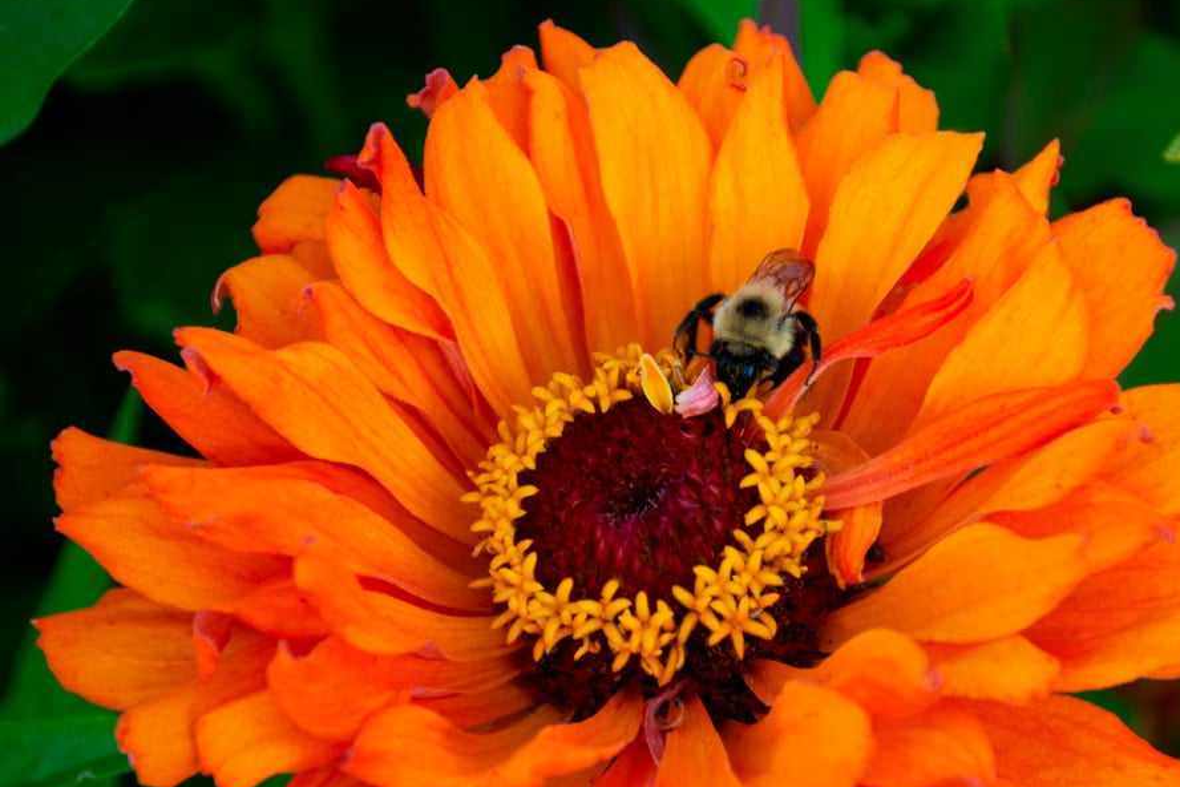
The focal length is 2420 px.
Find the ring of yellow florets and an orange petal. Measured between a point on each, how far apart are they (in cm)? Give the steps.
Ring of yellow florets: at (633, 613), depth ≈ 17.9 cm
Orange petal: at (310, 521), depth ≈ 16.4 cm
Difference in the image plane ≈ 2.3 cm
Depth difference = 17.9 − 16.4 = 1.5 cm
Distance = √(difference in the image plane² + depth difference²) = √(2.3² + 1.5²) = 2.7 cm
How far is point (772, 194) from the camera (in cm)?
17.9
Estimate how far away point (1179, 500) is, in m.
0.163
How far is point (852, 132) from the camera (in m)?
0.177
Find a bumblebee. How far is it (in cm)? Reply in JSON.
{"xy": [756, 326], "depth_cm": 18.0}
